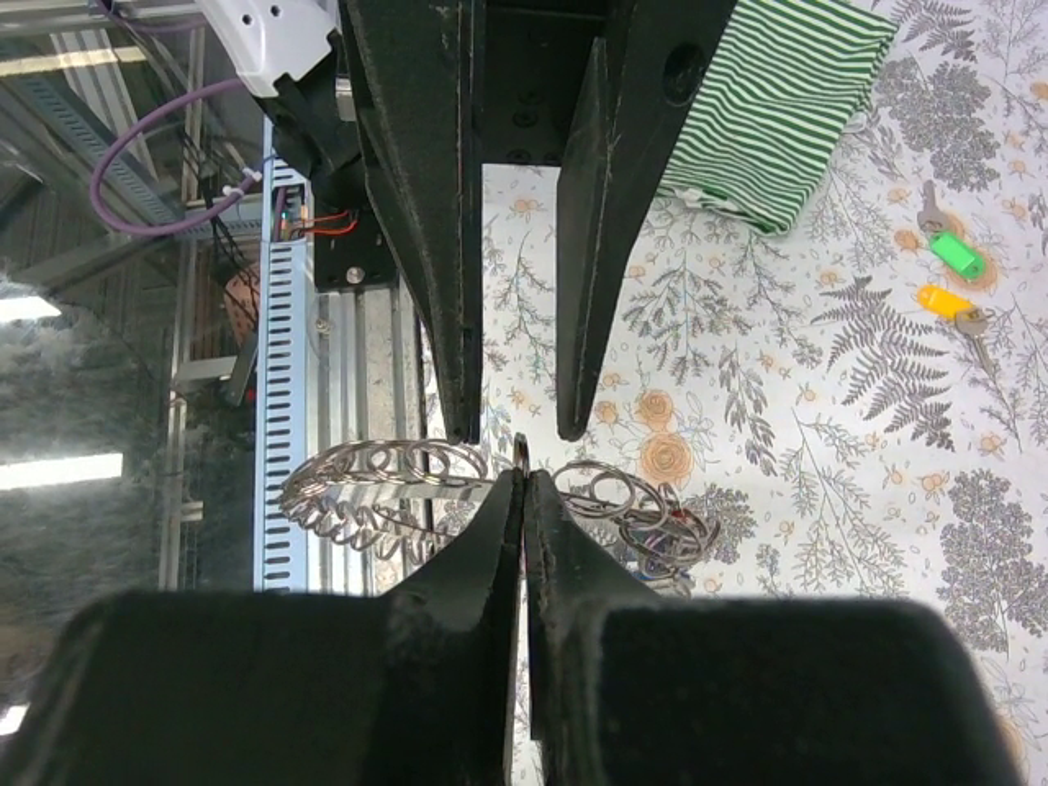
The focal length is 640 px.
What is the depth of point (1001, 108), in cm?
58.6
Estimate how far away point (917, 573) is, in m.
0.463
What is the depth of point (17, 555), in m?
0.475
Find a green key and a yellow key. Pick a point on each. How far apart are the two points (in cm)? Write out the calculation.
Green key: pixel (952, 249), depth ≈ 53.8 cm
Yellow key: pixel (940, 302), depth ≈ 52.6 cm
Offset in the image plane ≈ 5.0 cm
Depth offset = 53.8 − 52.6 = 1.2 cm
Distance = √(offset in the image plane² + depth offset²) = √(5.0² + 1.2²) = 5.1 cm
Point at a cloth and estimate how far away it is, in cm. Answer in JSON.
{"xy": [795, 66], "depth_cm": 58.6}
